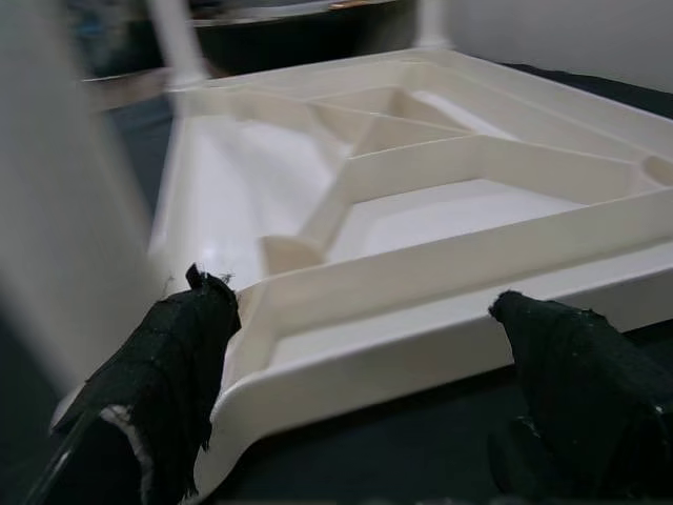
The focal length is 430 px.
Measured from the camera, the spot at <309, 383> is 141 mm away.
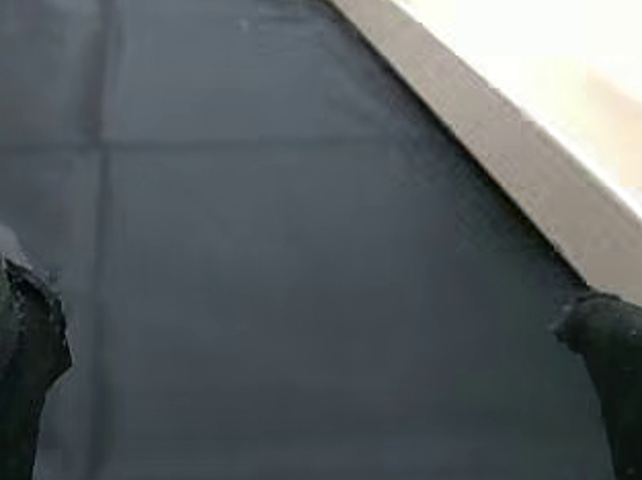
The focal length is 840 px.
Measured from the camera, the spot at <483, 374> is 240 mm away.
